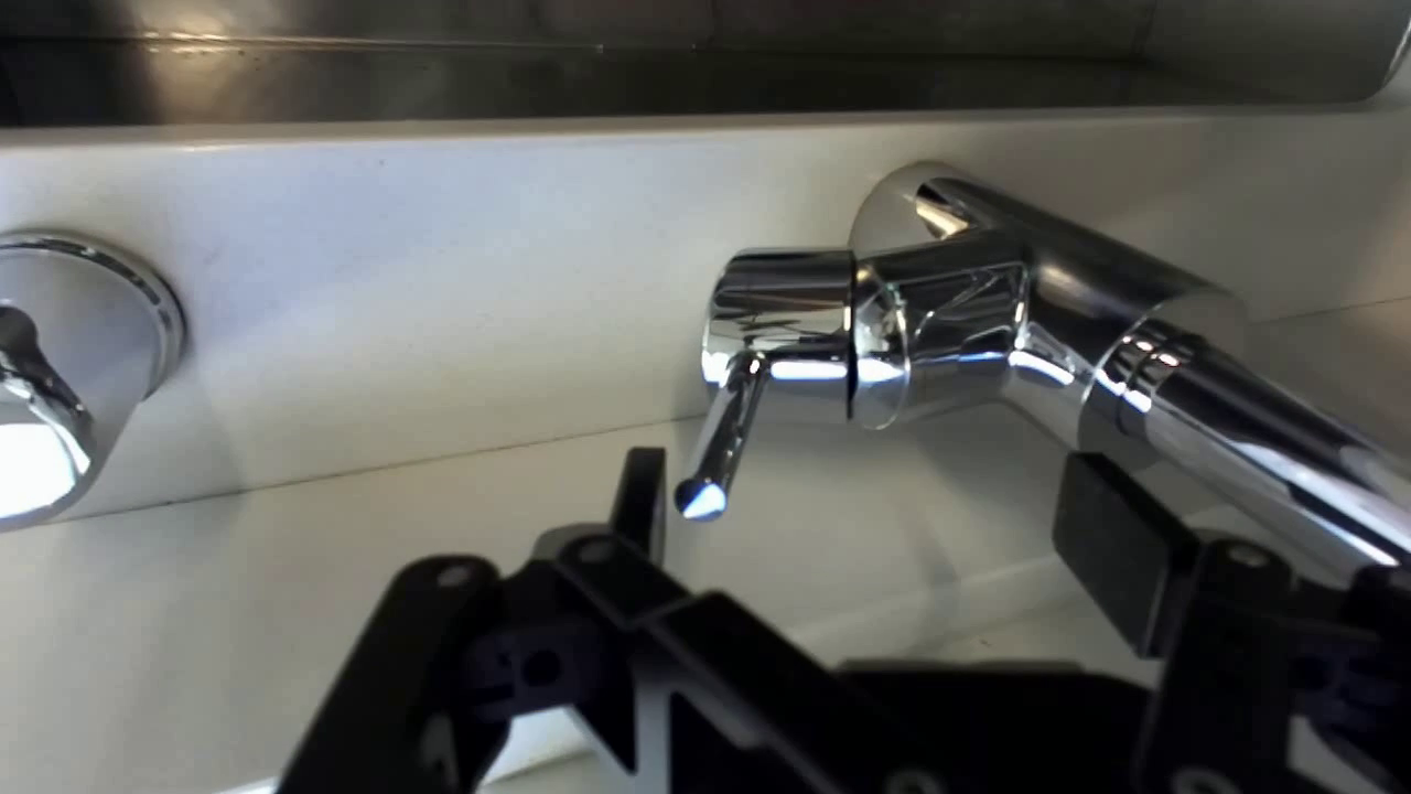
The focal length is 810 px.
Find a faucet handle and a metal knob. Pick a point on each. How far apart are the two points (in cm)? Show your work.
Faucet handle: at (776, 343), depth: about 19.7 cm
Metal knob: at (90, 312), depth: about 17.1 cm
Difference across the image: about 14.7 cm
Depth difference = 19.7 - 17.1 = 2.6 cm
Straight-line distance = sqrt(difference across the image^2 + depth difference^2) = sqrt(14.7^2 + 2.6^2) = 14.9 cm
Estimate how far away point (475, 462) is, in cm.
25.3
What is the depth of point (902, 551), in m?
0.23
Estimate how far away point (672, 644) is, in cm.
9.0
